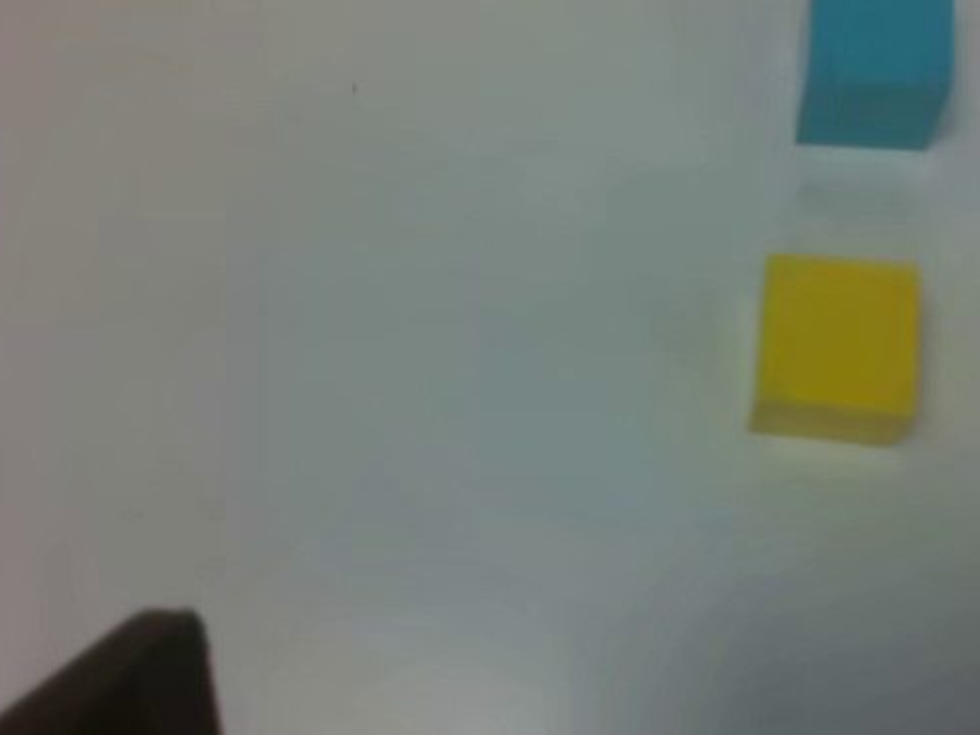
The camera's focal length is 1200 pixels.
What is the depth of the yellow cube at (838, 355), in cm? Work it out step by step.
True size: about 4.8 cm
Opposite edges: (830, 439), (848, 260)
Apparent size = sqrt((848 - 830)^2 + (439 - 260)^2) = 180 px
Depth = focal length * true size / apparent size = 1200 * 4.8 / 180 = 32.0 cm
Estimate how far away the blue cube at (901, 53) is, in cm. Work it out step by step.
True size: about 3.9 cm
Opposite edges: (808, 48), (953, 56)
Apparent size = sqrt((953 - 808)^2 + (56 - 48)^2) = 145 px
Depth = focal length * true size / apparent size = 1200 * 3.9 / 145 = 32.3 cm
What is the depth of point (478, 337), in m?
0.34
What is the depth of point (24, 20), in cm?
38.6
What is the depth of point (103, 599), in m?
0.32
